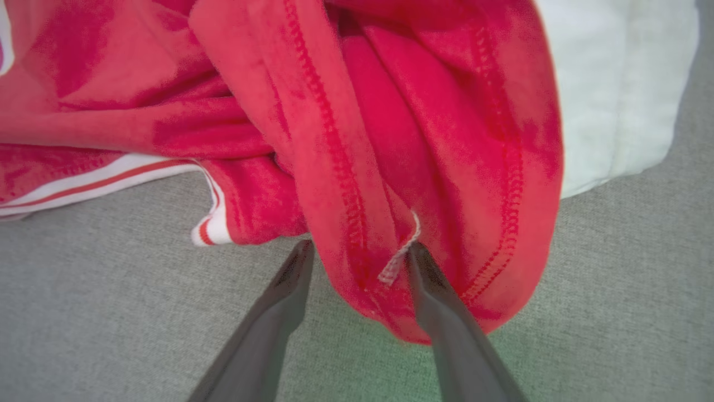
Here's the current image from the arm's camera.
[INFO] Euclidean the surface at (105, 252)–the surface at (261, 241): 8.9 cm
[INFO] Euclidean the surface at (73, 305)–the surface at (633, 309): 25.6 cm
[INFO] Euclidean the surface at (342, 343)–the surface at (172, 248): 9.0 cm
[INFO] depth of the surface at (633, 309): 11.6 cm
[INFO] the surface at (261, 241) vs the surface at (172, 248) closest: the surface at (261, 241)
